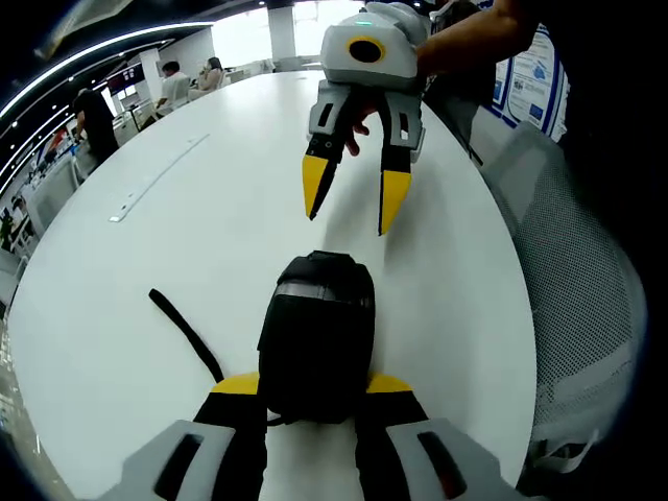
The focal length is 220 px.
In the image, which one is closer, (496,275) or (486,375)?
(486,375)

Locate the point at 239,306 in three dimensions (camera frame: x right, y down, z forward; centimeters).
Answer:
(-6.9, 3.5, 17.4)

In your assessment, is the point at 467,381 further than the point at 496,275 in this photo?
No

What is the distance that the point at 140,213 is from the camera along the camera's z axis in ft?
0.825

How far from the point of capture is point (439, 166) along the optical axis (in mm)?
310

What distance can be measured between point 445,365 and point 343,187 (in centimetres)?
22.5

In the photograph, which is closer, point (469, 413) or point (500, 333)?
point (469, 413)

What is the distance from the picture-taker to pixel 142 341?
0.148 m

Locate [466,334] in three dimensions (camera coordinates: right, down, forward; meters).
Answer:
(0.126, 0.061, 0.157)

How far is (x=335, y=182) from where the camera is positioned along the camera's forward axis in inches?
10.59

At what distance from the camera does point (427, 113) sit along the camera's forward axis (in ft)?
1.717

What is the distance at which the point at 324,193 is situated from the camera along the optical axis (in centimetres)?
16.9

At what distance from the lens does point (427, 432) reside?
2.02 inches

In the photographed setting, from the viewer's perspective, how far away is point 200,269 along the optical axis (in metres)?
0.194

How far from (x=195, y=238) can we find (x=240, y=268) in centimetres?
7.7

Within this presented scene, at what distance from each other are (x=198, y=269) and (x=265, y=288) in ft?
0.248

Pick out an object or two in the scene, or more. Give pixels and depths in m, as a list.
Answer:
- tape measure (316, 333): 0.078 m

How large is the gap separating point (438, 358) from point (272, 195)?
244 millimetres
